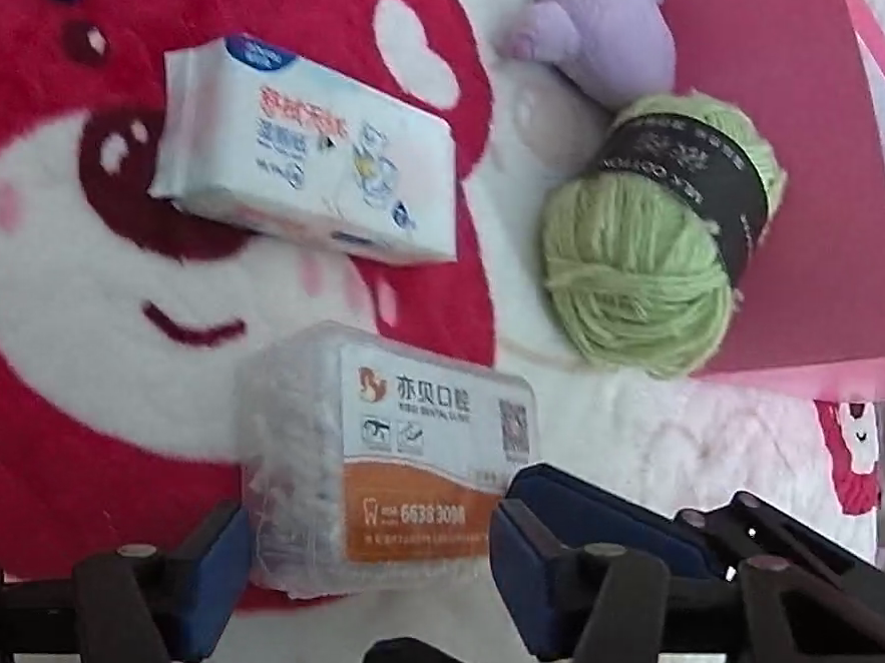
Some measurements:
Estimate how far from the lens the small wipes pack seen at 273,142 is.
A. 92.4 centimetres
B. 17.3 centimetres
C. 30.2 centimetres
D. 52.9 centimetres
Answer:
B
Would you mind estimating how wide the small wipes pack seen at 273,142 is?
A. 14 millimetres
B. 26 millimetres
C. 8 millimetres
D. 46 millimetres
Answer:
D
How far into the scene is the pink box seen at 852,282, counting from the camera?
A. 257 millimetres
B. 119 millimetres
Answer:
A
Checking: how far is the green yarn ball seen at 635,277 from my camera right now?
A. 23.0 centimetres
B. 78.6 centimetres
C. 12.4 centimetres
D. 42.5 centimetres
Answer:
A
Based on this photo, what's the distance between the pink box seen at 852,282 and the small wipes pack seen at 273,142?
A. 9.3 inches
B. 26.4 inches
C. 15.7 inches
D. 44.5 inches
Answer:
A
